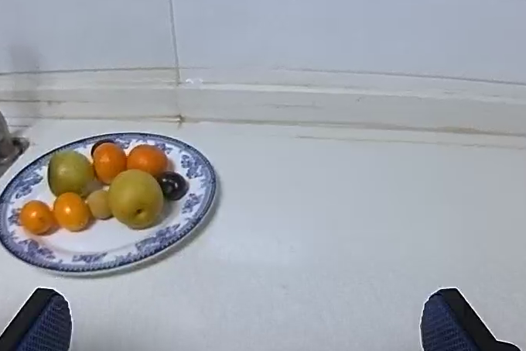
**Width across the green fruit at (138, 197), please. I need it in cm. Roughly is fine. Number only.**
5

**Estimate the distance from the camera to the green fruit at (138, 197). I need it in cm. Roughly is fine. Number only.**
39

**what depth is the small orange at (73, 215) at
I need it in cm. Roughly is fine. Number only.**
40

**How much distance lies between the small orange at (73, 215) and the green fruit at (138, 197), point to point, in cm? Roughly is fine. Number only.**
6

